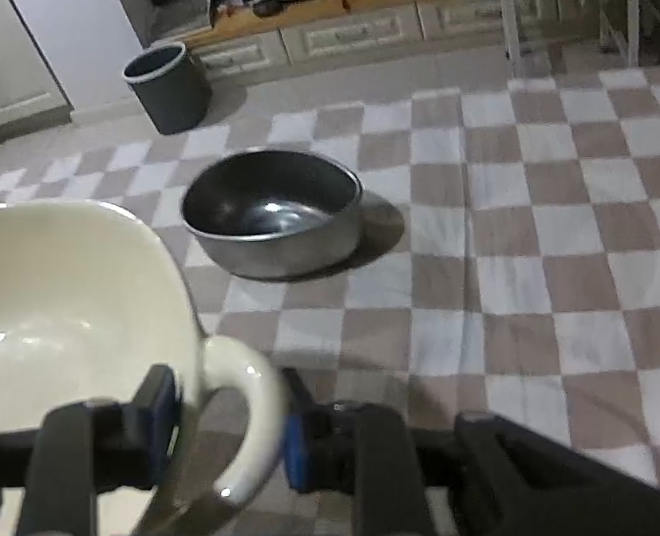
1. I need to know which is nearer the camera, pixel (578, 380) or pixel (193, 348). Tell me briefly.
Closer: pixel (193, 348)
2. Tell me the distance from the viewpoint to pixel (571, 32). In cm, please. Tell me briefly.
The depth is 173.7 centimeters.
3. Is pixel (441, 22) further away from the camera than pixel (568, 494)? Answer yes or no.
yes
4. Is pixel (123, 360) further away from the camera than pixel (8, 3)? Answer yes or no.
no
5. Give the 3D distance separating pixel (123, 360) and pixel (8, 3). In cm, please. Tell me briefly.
It comes to 229.5 centimeters.
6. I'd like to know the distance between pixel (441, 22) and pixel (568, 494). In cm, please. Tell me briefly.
About 200.3 centimeters.
